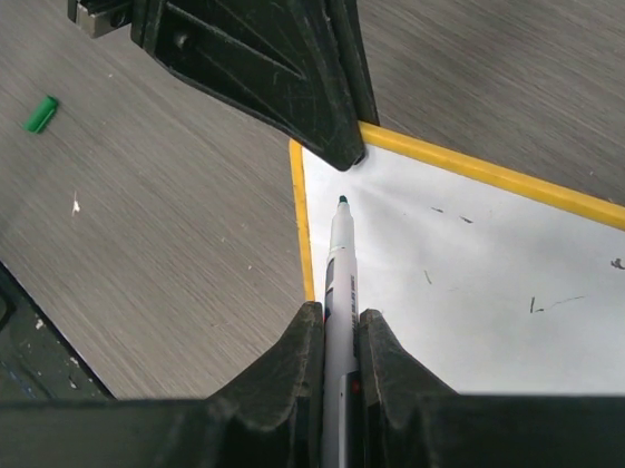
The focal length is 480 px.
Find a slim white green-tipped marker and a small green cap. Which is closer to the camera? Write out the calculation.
Slim white green-tipped marker: pixel (338, 255), depth ≈ 15.6 cm
Small green cap: pixel (40, 114), depth ≈ 46.4 cm
Depths: 15.6 < 46.4
Closer to the camera: slim white green-tipped marker
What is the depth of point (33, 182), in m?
0.47
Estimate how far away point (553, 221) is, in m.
0.16
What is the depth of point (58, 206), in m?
0.46
